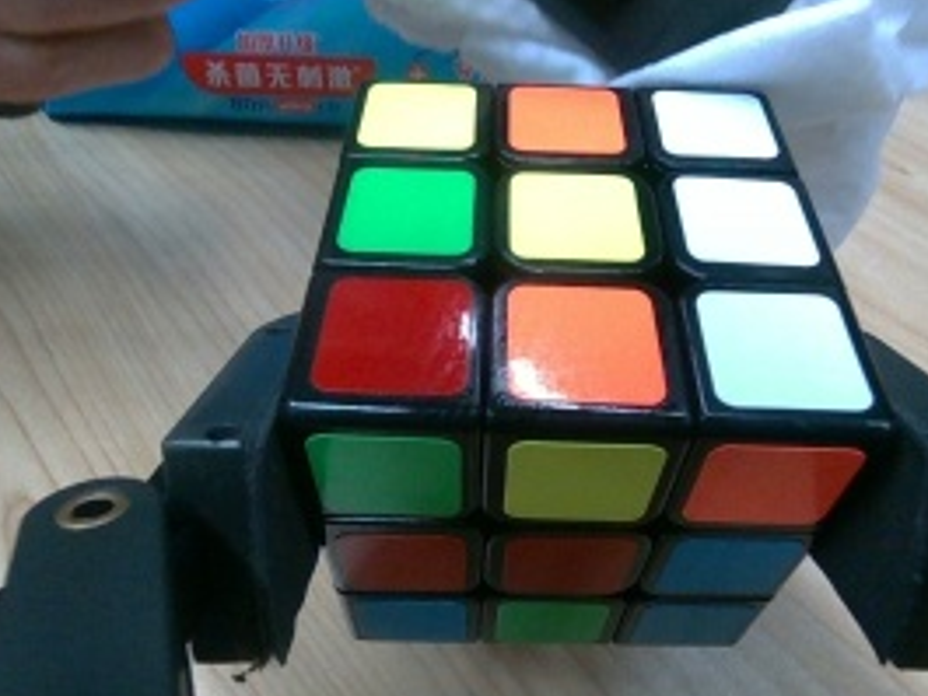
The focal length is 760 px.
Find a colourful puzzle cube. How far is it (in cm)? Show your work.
Pixel: (590, 421)
Edge pixels: (295, 363), (866, 363)
Apparent size = 866 - 295 = 571 px
Real size ~ 5.5 cm
Distance = focal length * real size / apparent size = 760 * 5.5 / 571 = 7.3 cm
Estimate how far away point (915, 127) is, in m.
0.287
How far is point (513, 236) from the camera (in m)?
0.082
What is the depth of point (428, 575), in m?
0.089
